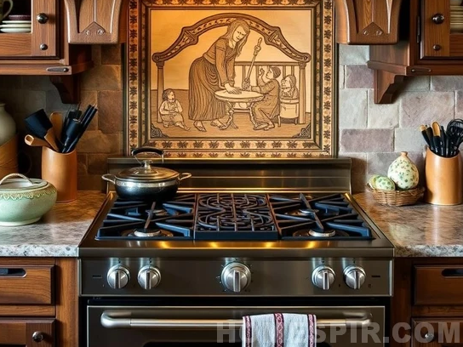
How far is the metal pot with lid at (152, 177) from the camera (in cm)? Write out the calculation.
Edge pixels: (117, 194), (163, 151)
Physical size ≈ 22.4 cm
Apparent size = √((163 - 117)² + (194 - 151)²) = 63 px
Focal length ≈ 640 px
Distance = focal length × physical size / apparent size = 640 × 22.4 / 63 = 227.6 cm
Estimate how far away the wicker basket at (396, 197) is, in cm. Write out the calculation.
Edge pixels: (371, 197), (424, 196)
Physical size ≈ 19.5 cm
Apparent size = √((424 - 371)² + (197 - 196)²) = 53 px
Distance = focal length × physical size / apparent size = 640 × 19.5 / 53 = 235.5 cm
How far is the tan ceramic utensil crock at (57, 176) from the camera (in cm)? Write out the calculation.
Edge pixels: (59, 153), (58, 202)
Physical size ≈ 18.6 cm
Apparent size = √((59 - 58)² + (202 - 153)²) = 49 px
Distance = focal length × physical size / apparent size = 640 × 18.6 / 49 = 242.9 cm
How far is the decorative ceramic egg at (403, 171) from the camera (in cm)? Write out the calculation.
Edge pixels: (404, 151), (404, 190)
Physical size ≈ 14.5 cm
Apparent size = 190 - 151 = 39 px
Distance = focal length × physical size / apparent size = 640 × 14.5 / 39 = 237.9 cm
